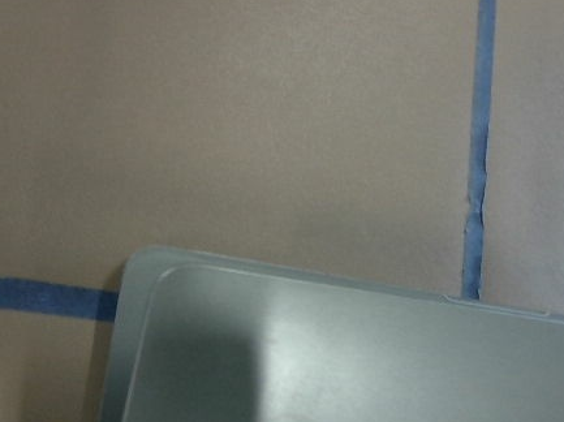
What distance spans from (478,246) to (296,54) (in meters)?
0.113

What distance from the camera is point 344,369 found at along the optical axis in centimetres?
22.2

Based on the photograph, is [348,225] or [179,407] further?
[348,225]

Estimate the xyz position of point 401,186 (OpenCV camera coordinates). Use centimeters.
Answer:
(4.9, -1.0, 25.2)

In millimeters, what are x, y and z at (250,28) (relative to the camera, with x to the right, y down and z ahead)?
(-12, -70, 235)

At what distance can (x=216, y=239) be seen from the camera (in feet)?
0.715

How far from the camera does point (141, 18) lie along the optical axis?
0.716 ft

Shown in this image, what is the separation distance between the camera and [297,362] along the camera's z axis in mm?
215

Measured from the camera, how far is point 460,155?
26.6 cm

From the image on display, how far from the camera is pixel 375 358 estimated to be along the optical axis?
22.7 centimetres

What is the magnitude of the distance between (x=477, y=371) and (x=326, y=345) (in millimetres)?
69

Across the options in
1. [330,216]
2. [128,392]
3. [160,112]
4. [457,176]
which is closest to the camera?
[128,392]

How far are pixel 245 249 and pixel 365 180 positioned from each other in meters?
0.059

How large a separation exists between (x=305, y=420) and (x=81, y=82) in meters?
0.141

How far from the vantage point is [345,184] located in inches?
9.52

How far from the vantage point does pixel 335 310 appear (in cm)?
22.3

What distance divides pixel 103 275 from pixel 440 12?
183mm

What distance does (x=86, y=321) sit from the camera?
0.197 m

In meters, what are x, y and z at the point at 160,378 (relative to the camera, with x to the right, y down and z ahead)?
(-0.040, 0.055, 0.195)

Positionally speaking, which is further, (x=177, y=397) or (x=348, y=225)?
(x=348, y=225)

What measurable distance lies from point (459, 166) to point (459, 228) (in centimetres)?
2.7

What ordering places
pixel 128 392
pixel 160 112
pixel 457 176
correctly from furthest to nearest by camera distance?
1. pixel 457 176
2. pixel 160 112
3. pixel 128 392

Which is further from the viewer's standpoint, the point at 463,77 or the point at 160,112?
the point at 463,77
